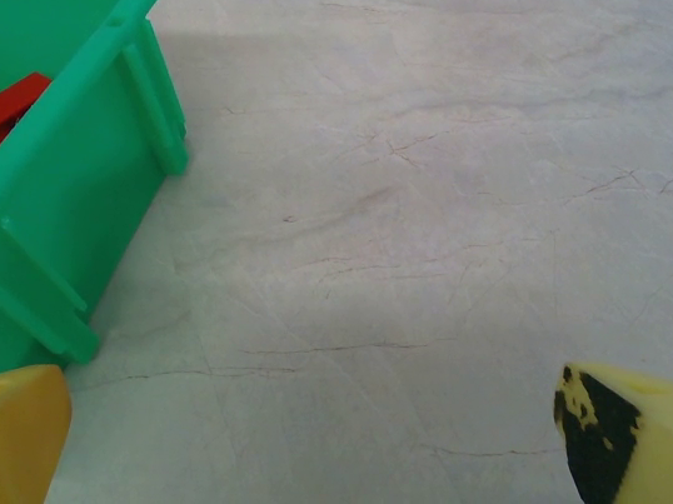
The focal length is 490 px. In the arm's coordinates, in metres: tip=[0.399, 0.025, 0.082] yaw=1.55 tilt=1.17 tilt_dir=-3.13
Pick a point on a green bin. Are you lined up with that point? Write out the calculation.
Green bin: pixel (10, 275)
Spot straight below the gripper: (327, 475)
Offset right in the image ≈ -0.082 m
Offset up in the image ≈ 0.036 m
Image right, in the arm's axes = (cos(yaw), sin(yaw)) = (cos(1.55), sin(1.55)) = (0.021, 1.000)
Image up, in the arm's axes = (-sin(yaw), cos(yaw)) = (-1.000, 0.021)
Move = offset right × image right + offset up × image up = -0.082 × (0.021, 1.000) + 0.036 × (-1.000, 0.021) = (-0.038, -0.081) m
New position = tip + move = (0.399, 0.025) + (-0.038, -0.081) = (0.361, -0.056) m
Distance to move = √((-0.038)² + (-0.081)²) = 0.089 m
Lined up (within 0.02 m)? 0.089 ≥ 0.02, so no
